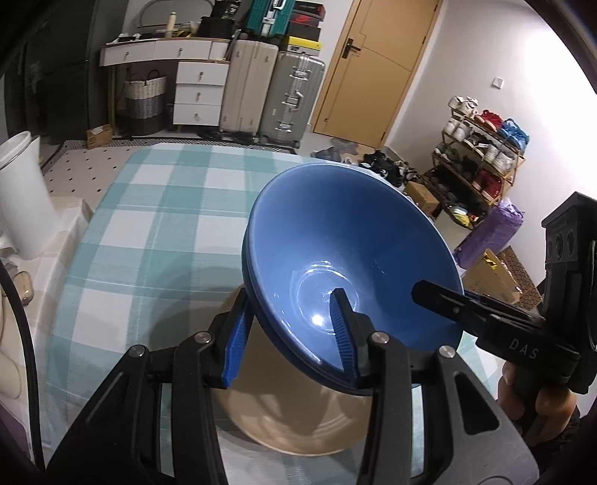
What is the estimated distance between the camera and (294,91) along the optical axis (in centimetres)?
171.5

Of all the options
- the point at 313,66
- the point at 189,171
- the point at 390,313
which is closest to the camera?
the point at 390,313

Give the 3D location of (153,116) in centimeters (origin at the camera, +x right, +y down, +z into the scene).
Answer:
(-124.2, -105.3, 159.6)

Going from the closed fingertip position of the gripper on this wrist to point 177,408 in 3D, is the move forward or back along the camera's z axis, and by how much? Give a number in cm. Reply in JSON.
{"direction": "back", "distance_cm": 8.3}

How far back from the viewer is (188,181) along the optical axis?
1.632 ft

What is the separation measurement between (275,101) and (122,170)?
5.520ft

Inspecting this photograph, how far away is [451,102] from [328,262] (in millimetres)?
2454

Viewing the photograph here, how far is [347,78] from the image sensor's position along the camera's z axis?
219.8 cm

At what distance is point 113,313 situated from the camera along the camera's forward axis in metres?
0.25

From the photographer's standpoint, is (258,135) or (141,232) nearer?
(141,232)

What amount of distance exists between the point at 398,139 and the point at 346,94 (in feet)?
3.35

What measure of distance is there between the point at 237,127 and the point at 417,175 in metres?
1.94

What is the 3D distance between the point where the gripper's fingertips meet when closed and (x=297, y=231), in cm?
7.6

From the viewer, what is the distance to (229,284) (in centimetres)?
34.8

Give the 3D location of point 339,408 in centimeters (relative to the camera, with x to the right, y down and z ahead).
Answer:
(6.0, 21.3, 21.2)

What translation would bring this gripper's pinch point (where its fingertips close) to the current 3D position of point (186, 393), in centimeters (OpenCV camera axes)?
(-3.3, 1.7, -7.6)

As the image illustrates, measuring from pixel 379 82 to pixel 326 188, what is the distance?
2.95 m

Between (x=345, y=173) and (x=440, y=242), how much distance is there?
12.2 cm

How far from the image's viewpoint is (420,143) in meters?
2.39

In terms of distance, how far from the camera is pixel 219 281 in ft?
1.13

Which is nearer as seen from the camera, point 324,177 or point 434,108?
point 324,177

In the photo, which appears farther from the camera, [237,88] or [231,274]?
[237,88]

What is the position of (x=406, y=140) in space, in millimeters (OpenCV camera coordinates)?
(1575, -1265, 2645)

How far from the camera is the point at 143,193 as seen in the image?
43.0 centimetres

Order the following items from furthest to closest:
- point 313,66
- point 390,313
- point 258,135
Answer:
point 258,135 → point 313,66 → point 390,313

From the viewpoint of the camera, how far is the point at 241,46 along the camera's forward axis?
1336 millimetres

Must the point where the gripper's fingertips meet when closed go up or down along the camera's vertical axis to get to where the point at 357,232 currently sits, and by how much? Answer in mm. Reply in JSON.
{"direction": "up", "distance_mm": 35}
